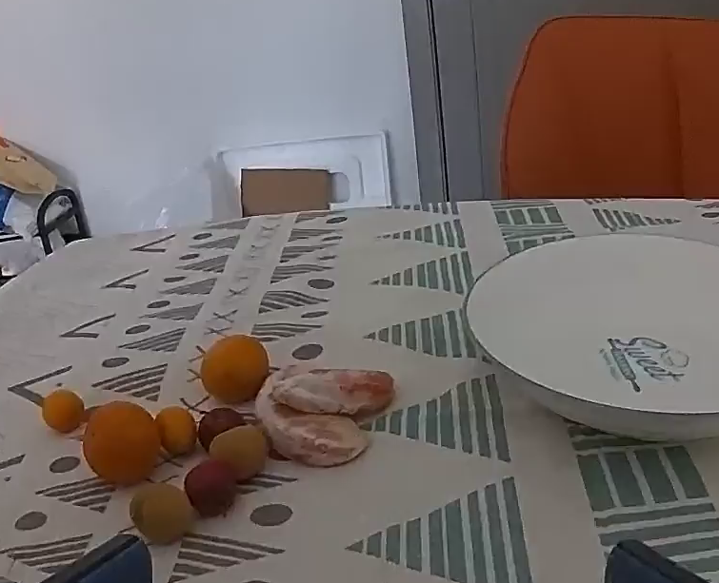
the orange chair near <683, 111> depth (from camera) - 0.823m.
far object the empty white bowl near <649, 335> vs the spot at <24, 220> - The spot at <24, 220>.
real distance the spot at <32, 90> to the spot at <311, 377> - 1.902m.
